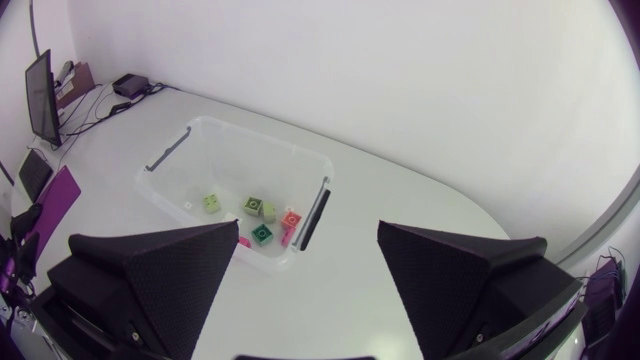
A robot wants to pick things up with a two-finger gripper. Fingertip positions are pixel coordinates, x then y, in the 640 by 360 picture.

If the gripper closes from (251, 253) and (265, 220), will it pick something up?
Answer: No

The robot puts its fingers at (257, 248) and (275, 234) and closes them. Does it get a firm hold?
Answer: Yes

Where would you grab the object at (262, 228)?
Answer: [[253, 246], [271, 228]]

